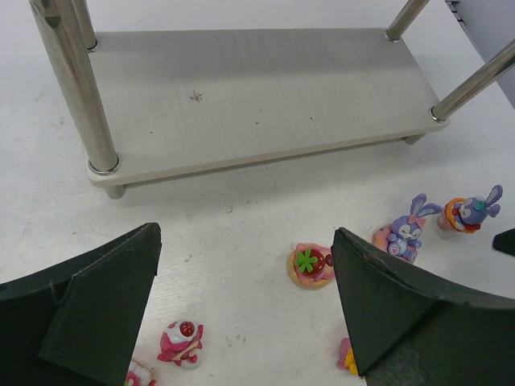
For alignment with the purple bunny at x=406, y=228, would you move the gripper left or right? right
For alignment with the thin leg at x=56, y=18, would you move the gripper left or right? left
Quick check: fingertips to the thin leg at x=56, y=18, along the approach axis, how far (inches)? 3.6 in
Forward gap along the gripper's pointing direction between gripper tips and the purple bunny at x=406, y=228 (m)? 0.142 m
